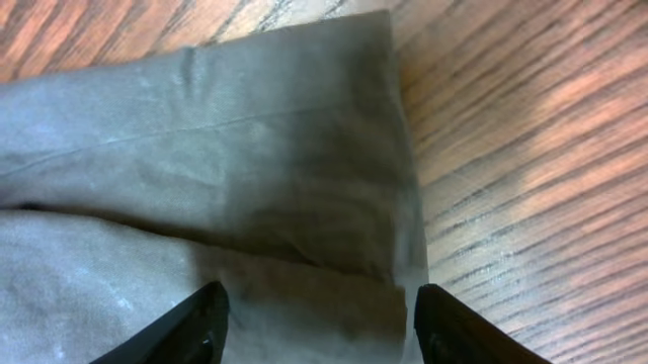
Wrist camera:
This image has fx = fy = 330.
| the shorts at column 253, row 182 distance from viewpoint | 10.7cm |
| the shorts at column 253, row 182 distance from the spot at column 629, row 156 | 11.3cm |
| the spot at column 101, row 203 camera depth | 11.4cm |
| lens-to-spot at column 163, row 209 distance | 11.2cm |
| the spot at column 294, row 158 depth estimate | 10.3cm |
| the spot at column 629, row 156/the spot at column 519, row 338 farther from lens | the spot at column 519, row 338 |
| the spot at column 539, row 228 z-depth | 10.5cm |
